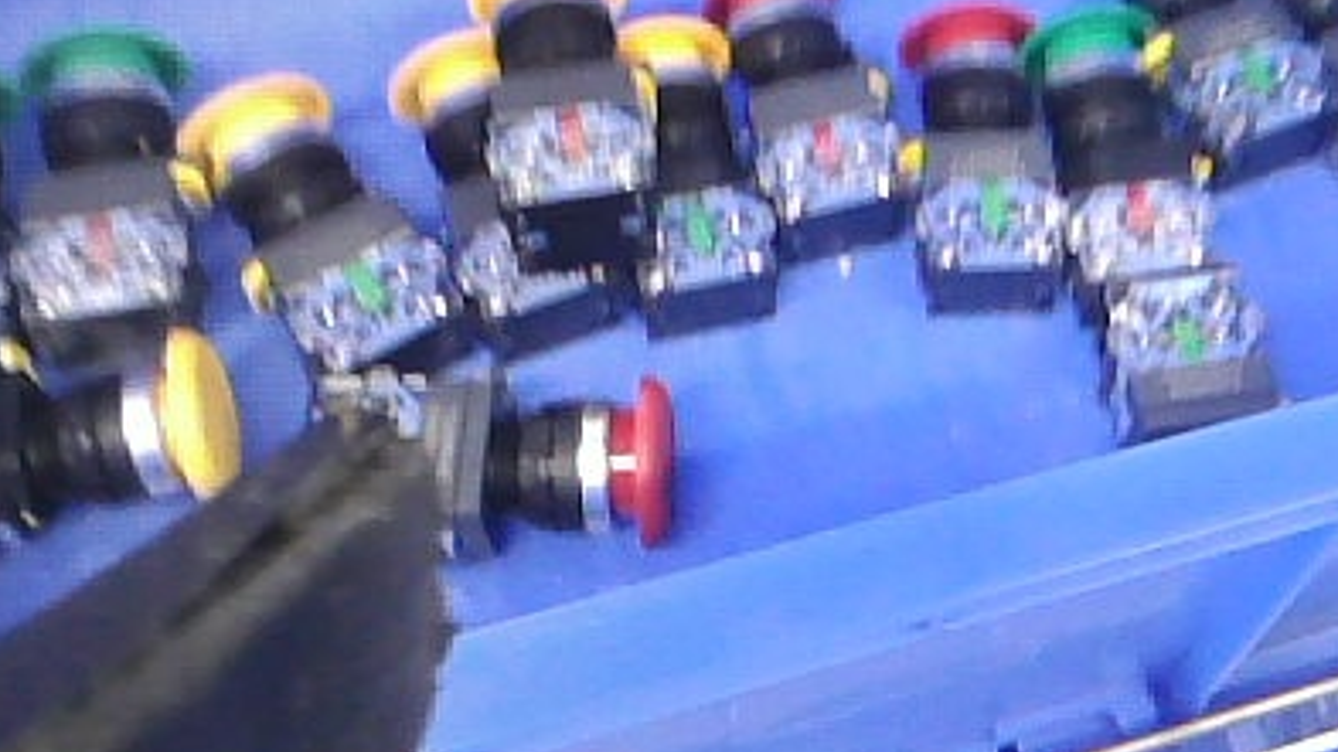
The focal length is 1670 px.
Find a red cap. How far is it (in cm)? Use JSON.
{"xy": [641, 433], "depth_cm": 36.2}
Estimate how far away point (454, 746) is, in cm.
20.7
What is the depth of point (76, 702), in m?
0.075
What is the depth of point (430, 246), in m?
0.386
